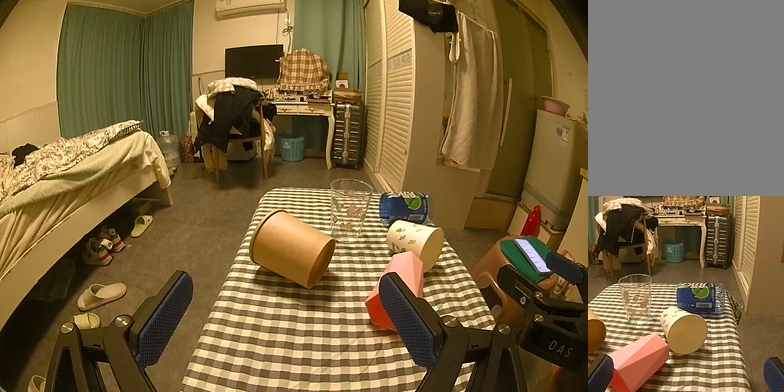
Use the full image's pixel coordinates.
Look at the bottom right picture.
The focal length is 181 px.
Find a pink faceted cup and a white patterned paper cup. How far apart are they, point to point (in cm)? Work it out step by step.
Pink faceted cup: at (638, 365), depth ~ 22.6 cm
White patterned paper cup: at (684, 329), depth ~ 28.0 cm
Offset in the image plane ~ 7.5 cm
Depth offset = 28.0 - 22.6 = 5.4 cm
Total distance = sqrt(offset in the image plane**2 + depth offset**2) = sqrt(7.5**2 + 5.4**2) = 9.2 cm
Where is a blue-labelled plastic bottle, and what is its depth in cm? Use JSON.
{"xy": [699, 297], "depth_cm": 39.3}
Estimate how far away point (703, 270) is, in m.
2.230
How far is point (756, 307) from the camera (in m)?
1.336
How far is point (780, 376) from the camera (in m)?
0.083
